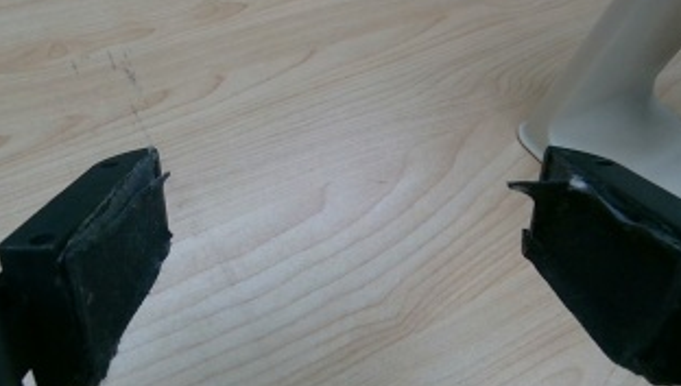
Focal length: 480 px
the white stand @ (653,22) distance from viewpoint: 0.223 meters
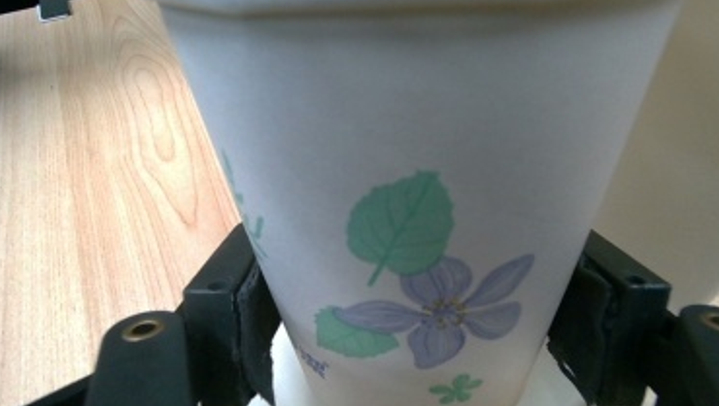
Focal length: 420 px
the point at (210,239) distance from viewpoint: 0.165 meters
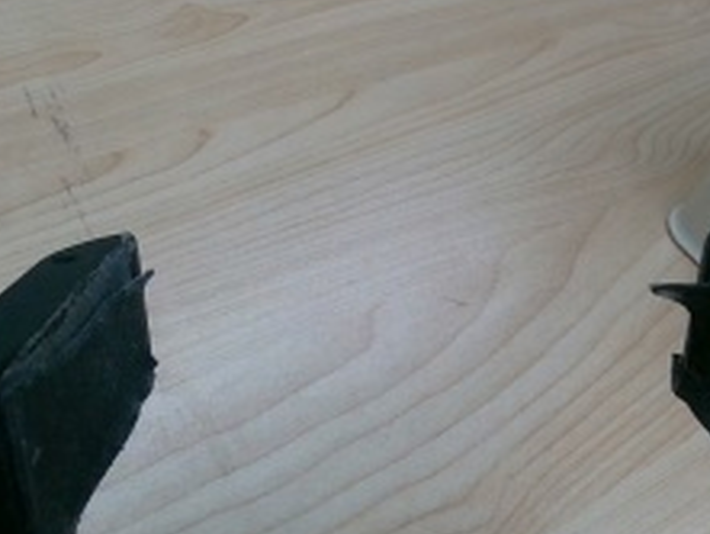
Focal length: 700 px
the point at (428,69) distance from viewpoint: 0.311 meters
